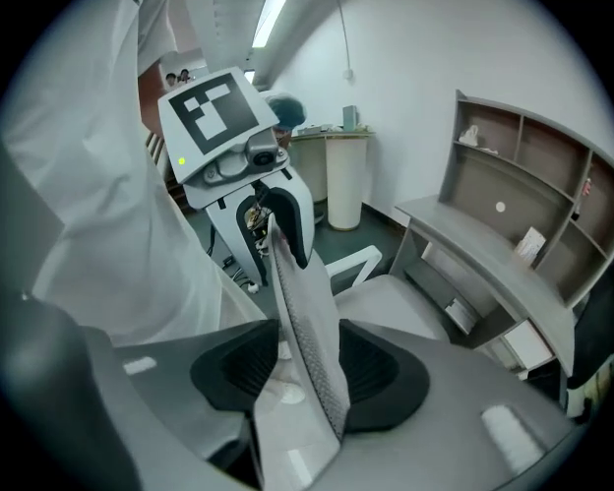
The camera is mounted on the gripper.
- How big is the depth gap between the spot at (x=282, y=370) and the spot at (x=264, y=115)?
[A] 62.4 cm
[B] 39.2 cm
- A
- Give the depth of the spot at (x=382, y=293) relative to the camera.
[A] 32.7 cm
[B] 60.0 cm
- B
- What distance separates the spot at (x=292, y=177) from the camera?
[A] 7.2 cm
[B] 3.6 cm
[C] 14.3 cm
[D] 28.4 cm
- C
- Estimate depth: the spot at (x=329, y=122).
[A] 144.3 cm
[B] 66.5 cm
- A
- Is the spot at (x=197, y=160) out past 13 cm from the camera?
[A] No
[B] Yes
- A
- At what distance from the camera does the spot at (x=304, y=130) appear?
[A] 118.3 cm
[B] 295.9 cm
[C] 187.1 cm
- A
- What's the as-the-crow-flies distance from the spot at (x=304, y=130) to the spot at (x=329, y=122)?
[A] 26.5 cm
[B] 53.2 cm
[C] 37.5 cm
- B
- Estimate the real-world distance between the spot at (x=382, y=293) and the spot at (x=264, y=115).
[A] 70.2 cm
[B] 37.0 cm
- A
